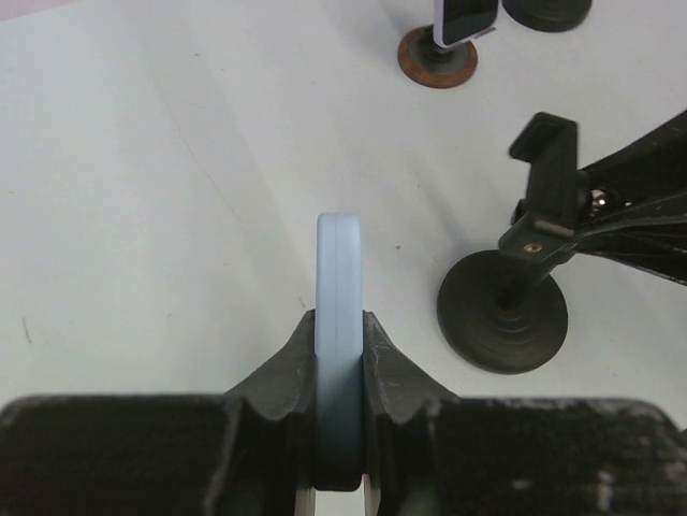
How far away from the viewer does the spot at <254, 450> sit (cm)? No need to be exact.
About 5 centimetres
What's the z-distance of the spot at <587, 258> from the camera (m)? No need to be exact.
About 0.40 metres
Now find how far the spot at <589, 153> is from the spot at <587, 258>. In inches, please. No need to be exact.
About 5 inches
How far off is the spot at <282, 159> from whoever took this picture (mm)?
About 432 millimetres
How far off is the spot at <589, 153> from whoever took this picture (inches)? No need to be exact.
About 18 inches
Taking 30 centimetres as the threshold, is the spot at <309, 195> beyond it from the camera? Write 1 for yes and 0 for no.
1
